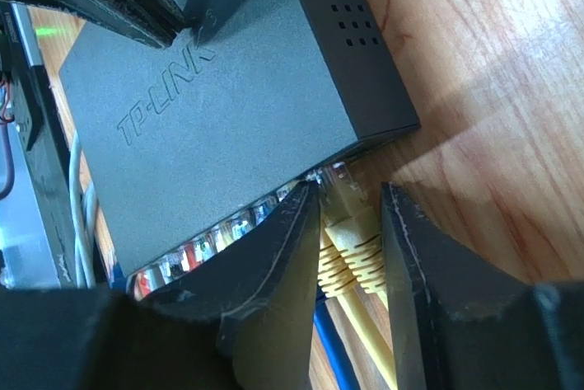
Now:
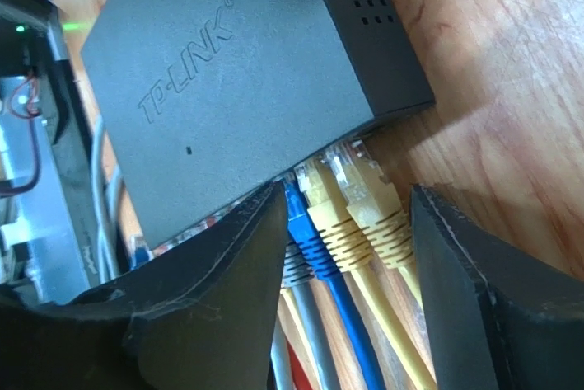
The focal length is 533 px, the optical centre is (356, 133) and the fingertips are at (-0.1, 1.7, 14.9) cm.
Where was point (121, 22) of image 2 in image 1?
[101, 42]
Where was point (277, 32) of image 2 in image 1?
[261, 53]
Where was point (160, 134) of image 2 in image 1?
[138, 156]
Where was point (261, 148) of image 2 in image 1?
[242, 171]
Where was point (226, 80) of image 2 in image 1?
[208, 101]
